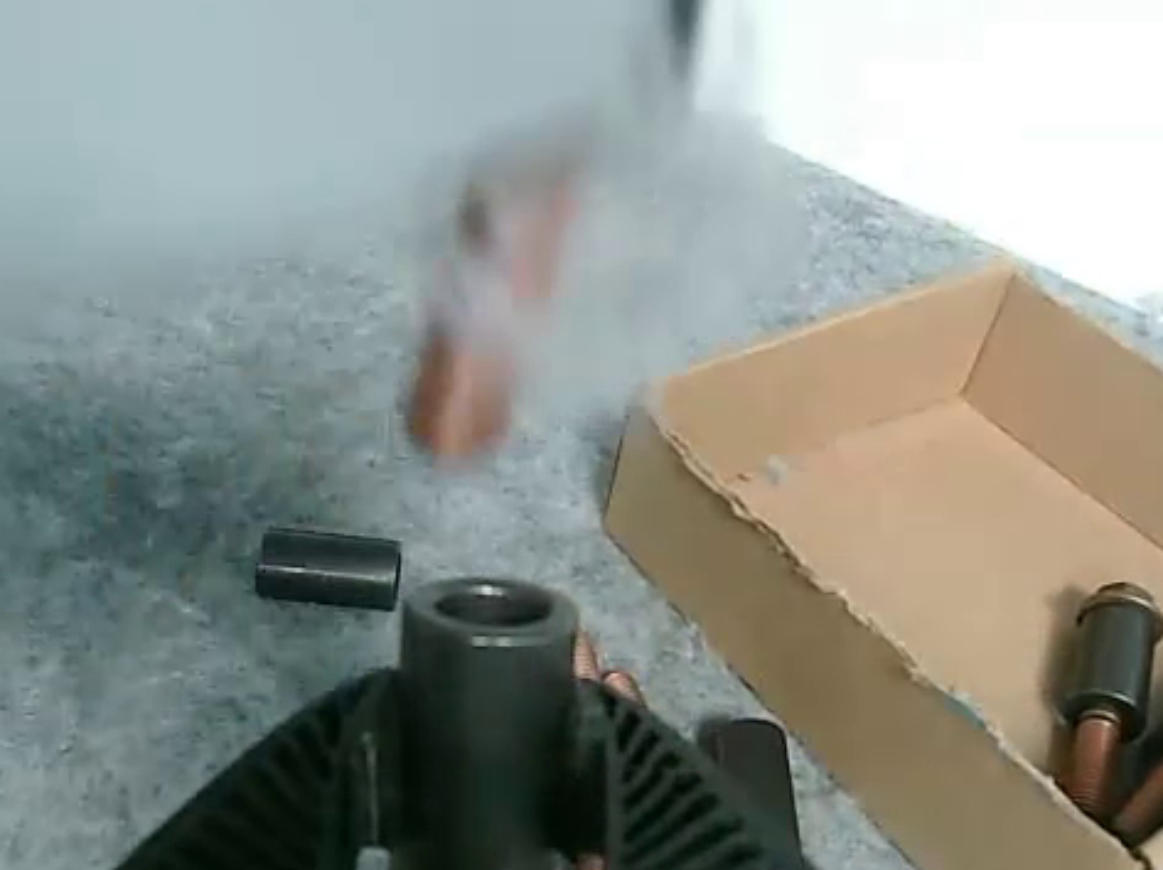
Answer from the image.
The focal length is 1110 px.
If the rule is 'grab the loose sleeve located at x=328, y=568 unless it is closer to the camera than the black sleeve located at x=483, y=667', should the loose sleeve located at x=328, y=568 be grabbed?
Yes.

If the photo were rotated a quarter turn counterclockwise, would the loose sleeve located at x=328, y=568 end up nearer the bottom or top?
Bottom.

